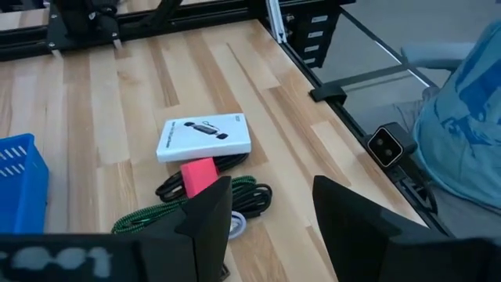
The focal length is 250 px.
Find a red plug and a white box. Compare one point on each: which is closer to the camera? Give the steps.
Red plug: pixel (199, 171), depth: about 27.9 cm
White box: pixel (197, 137), depth: about 33.0 cm
Depths: 27.9 < 33.0
Answer: red plug
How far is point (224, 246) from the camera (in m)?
0.090
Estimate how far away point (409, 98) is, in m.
1.796
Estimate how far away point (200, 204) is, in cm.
7.6
